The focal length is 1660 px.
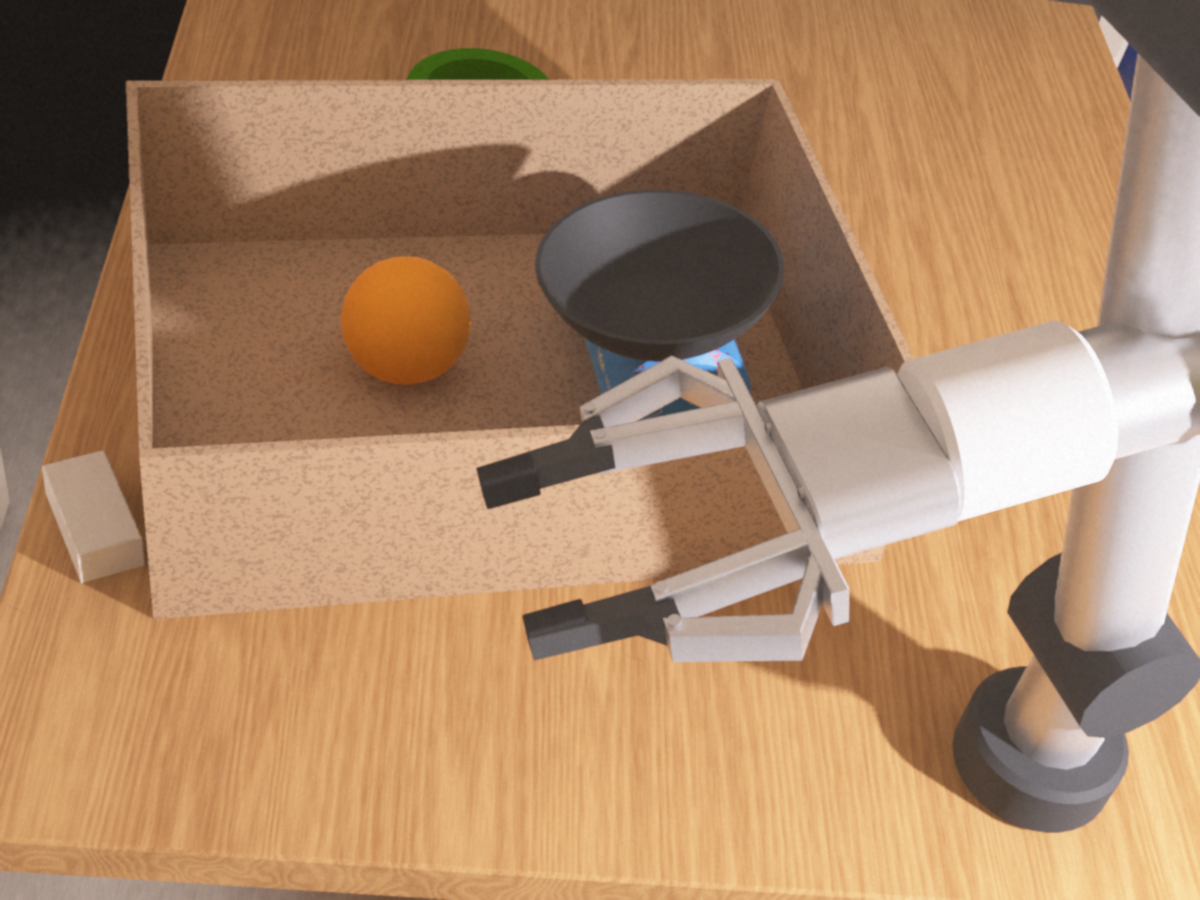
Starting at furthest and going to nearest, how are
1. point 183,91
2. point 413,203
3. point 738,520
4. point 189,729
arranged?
point 413,203
point 183,91
point 738,520
point 189,729

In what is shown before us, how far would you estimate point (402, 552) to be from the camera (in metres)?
0.851

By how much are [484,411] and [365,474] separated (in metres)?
0.187

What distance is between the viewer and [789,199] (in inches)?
40.74

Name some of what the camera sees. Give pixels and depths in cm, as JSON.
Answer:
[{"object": "bowl", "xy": [659, 273], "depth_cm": 95.3}]

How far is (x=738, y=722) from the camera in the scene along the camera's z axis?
2.802ft

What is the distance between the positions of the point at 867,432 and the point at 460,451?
0.907 ft

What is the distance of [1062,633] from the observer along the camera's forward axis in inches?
29.99

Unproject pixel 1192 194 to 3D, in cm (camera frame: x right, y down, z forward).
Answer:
(19.0, -8.2, 53.1)

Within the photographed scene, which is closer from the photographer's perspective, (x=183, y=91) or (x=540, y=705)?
(x=540, y=705)

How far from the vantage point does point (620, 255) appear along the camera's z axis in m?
0.951

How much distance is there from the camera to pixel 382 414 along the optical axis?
967 mm

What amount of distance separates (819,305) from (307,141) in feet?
1.069

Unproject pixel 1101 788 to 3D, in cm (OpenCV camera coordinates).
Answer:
(24.6, 16.6, 81.5)

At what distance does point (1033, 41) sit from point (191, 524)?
878 mm

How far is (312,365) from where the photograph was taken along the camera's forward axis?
38.85 inches

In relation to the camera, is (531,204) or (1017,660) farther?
(531,204)

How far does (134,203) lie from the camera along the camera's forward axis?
88.6cm
